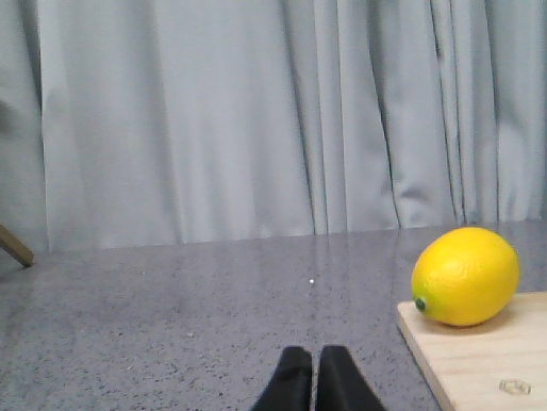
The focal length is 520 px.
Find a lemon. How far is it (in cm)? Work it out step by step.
Pixel: (465, 276)
Edge pixels: (427, 315), (504, 238)
Apparent span = sqrt((504 - 427)^2 + (315 - 238)^2) = 109 px
Actual span: about 8.1 cm
Distance = focal length * actual span / apparent span = 520 * 8.1 / 109 = 38.6 cm
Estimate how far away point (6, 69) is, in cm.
67.1
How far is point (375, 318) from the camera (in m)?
0.45
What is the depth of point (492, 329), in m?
0.38
